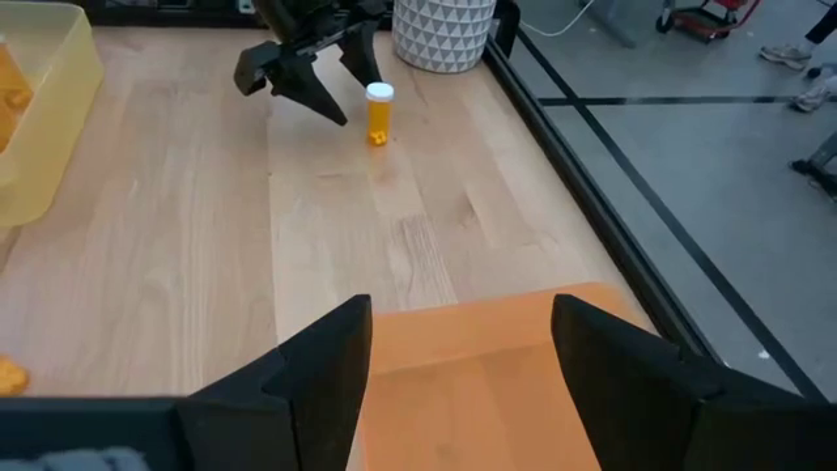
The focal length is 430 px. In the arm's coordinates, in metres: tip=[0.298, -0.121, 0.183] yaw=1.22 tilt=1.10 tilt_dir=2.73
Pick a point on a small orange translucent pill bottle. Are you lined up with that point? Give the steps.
Small orange translucent pill bottle: pixel (379, 90)
Going straight down, the gripper lands: below the picture
Error right in the picture ≈ -0.036 m
Error up in the picture ≈ 0.321 m
Picture right, in the arm's axes = (cos(yaw), sin(yaw)) = (cos(1.22), sin(1.22)) = (0.344, 0.939)
Picture up, in the arm's axes = (-sin(yaw), cos(yaw)) = (-0.939, 0.344)
Move = error right * picture right + error up * picture up = -0.036 * (0.344, 0.939) + 0.321 * (-0.939, 0.344) = (-0.314, 0.077) m
Target = tip + move = (0.298, -0.121) + (-0.314, 0.077) = (-0.016, -0.044) m
Length of the move = sqrt((-0.314)^2 + 0.077^2) = 0.323 m
Lined up (within 0.02 m)? 0.323 >= 0.02, so no
